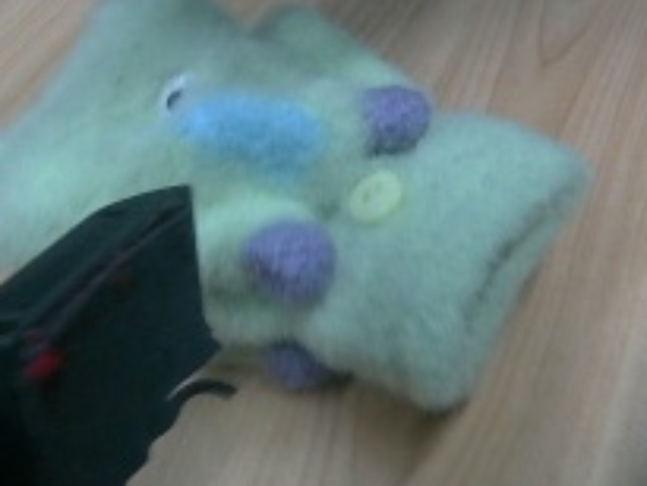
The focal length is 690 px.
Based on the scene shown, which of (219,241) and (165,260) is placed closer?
(165,260)

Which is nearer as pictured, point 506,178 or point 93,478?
point 93,478

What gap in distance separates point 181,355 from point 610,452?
0.267ft

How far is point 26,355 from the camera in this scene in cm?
6.8

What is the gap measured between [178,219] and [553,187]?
6.8 centimetres

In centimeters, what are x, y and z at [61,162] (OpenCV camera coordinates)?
(-4.6, -1.5, 13.2)

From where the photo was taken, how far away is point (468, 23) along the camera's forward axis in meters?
0.20

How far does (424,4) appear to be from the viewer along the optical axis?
8.41 inches

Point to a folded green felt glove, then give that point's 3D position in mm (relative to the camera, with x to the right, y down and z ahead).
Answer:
(285,200), at (-6, -8, 129)

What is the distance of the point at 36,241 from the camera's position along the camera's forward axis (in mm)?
128

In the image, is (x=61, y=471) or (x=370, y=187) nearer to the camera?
(x=61, y=471)

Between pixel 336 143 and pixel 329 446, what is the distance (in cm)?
6.0

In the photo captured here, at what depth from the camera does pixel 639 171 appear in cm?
15.7

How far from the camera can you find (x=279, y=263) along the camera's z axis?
0.12 metres

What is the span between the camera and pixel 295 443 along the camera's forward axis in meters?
0.14

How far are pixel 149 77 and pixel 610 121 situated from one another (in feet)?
0.37

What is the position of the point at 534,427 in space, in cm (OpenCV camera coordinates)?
(4.1, 3.6, 13.0)

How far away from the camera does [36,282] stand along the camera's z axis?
0.255ft
